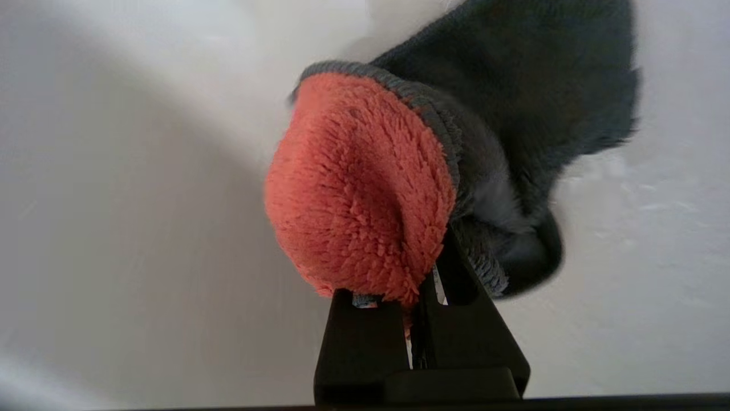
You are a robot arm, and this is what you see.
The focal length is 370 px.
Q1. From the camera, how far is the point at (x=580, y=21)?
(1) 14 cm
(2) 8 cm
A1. 1

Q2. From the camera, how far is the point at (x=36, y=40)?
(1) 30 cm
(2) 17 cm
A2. 2

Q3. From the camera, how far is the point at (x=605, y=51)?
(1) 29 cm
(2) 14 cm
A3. 2

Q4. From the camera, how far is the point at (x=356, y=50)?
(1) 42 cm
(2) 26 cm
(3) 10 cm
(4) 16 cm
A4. 4

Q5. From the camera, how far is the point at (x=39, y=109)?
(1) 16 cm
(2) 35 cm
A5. 1

